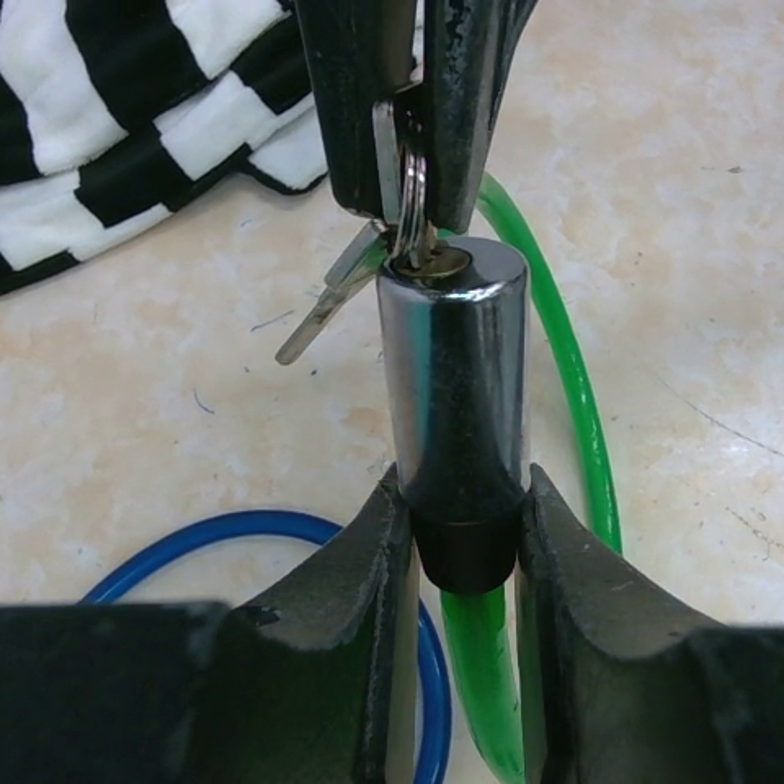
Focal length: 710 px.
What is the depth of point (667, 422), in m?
0.333
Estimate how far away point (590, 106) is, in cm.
40.5
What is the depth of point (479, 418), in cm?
9.9
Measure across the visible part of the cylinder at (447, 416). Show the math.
Physical size ≈ 1.9 cm
Endpoints: (392, 419), (524, 412)
Size in pixels = √((524 − 392)² + (419 − 412)²) = 132 px
